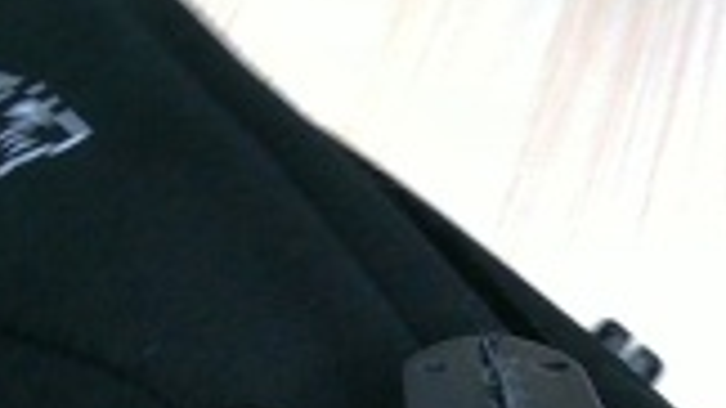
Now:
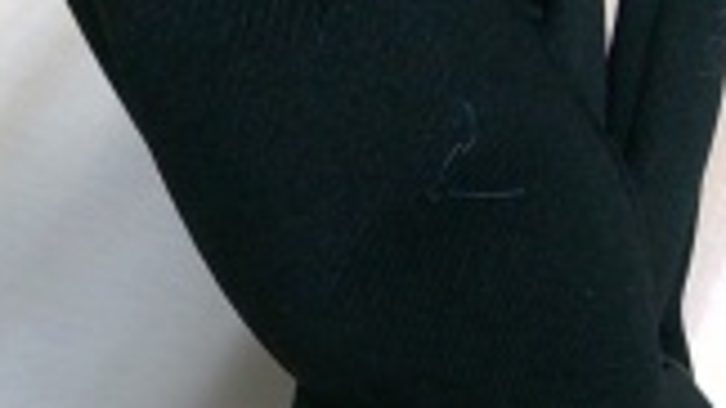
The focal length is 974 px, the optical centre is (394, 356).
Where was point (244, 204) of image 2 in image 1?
moved
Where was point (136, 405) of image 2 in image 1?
out of view
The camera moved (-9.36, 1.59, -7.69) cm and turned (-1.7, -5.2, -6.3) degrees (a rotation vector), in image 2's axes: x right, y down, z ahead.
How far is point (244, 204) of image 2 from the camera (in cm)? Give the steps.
Match in image 1: it moved, so can't triangulate
Estimated depth ~ 9.2 cm
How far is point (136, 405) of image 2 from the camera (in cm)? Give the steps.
Match in image 1: out of view, so can't triangulate
Estimated depth ~ 17.4 cm
